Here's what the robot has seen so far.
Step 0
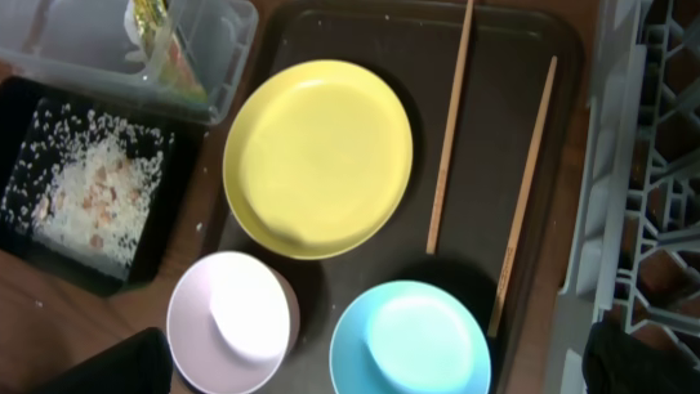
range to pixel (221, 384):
14.3in
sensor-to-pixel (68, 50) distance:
20.9in
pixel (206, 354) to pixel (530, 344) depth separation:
2.6in
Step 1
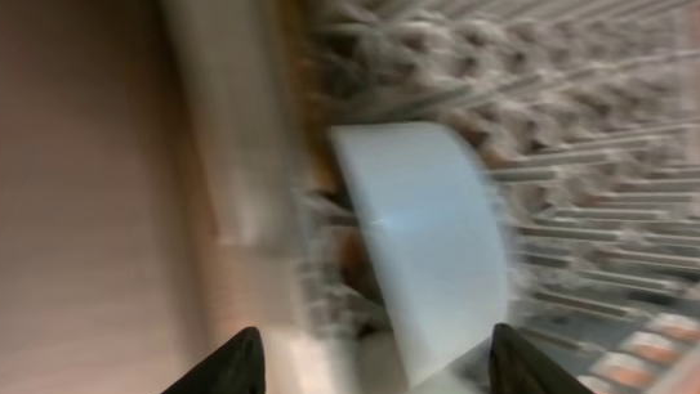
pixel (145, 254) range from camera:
8.5in
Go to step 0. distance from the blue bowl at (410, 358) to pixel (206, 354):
7.4in
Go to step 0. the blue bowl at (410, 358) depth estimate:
13.4in
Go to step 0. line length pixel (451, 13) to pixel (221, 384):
15.4in
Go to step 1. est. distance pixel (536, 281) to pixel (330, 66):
9.0in
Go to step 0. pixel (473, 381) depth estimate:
12.1in
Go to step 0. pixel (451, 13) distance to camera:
15.0in
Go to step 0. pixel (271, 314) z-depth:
15.0in
